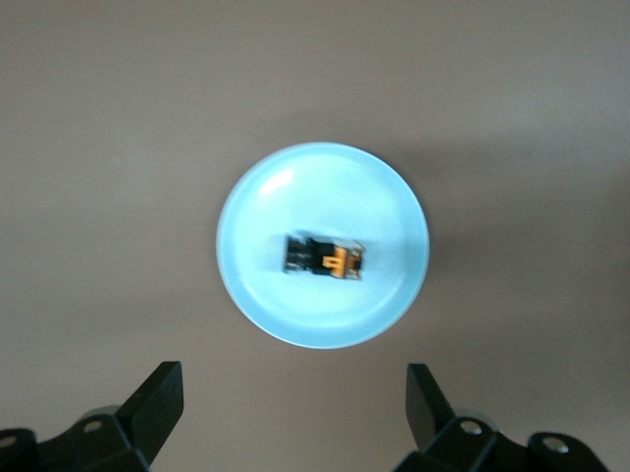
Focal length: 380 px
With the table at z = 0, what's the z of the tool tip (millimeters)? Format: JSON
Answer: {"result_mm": 198}
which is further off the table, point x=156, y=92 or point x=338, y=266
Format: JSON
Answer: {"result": "point x=338, y=266"}
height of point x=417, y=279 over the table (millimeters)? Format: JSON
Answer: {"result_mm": 16}
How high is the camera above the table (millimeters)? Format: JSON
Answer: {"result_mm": 348}
